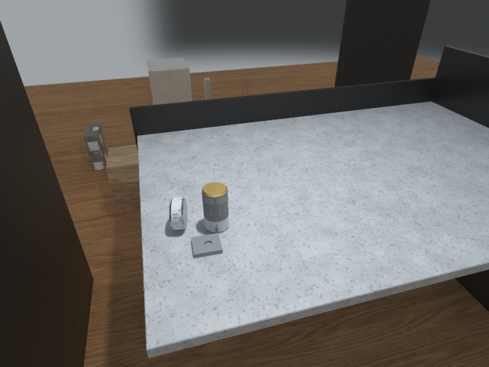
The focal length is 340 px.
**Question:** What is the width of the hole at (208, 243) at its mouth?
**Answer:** Roughly 2cm

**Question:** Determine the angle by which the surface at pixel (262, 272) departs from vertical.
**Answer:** Roughly 90°

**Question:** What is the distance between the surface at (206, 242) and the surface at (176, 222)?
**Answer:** Roughly 9cm

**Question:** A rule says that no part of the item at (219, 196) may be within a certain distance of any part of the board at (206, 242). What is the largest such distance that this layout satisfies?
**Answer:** Roughly 1cm

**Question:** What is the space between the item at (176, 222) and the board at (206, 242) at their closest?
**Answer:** Roughly 3cm

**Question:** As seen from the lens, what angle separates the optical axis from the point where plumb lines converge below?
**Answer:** Roughly 57°

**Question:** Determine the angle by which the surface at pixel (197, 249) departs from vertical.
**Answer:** Roughly 89°

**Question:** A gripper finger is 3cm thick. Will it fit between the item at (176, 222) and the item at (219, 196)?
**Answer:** Yes

